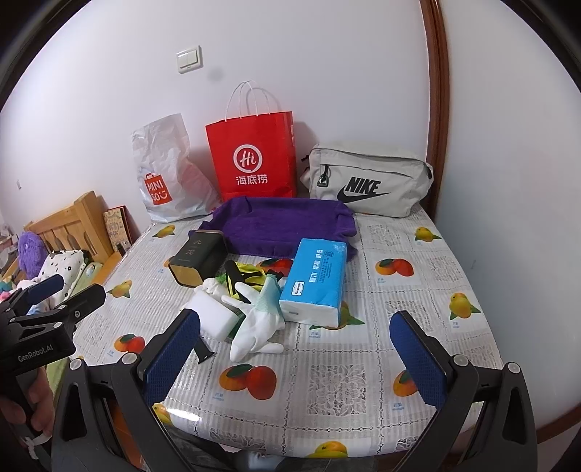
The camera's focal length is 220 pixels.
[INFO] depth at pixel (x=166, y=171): 52 cm
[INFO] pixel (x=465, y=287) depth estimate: 36 cm
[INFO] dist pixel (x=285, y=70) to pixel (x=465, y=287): 75 cm
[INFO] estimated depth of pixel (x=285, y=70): 53 cm
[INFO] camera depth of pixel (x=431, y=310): 34 cm
